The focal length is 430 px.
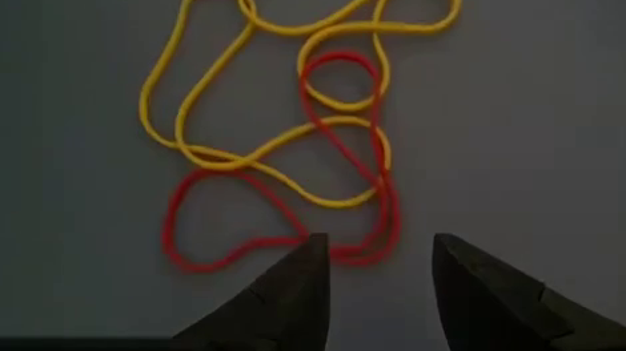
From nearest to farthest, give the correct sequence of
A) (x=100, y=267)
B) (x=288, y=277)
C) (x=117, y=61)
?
1. (x=288, y=277)
2. (x=100, y=267)
3. (x=117, y=61)

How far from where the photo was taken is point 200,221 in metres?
0.152

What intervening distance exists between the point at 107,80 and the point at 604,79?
184mm

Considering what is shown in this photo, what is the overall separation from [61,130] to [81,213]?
3.4 cm

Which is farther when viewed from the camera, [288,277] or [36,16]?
[36,16]

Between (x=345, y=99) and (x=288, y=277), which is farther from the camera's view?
(x=345, y=99)

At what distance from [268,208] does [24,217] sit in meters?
0.088

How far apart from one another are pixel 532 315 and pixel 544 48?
12.3 cm

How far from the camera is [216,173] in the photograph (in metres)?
0.156

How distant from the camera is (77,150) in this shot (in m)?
0.166

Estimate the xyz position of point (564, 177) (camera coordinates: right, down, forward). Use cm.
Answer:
(8.4, 0.1, 13.9)

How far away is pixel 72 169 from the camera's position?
0.539 ft

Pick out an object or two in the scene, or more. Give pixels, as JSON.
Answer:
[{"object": "bands", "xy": [301, 108]}]

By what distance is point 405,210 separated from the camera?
14.3cm

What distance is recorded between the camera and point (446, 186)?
0.143m

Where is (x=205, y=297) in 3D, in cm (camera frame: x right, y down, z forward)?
(-3.5, 4.0, 14.5)

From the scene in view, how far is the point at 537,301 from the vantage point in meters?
0.068

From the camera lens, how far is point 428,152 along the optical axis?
0.148 metres
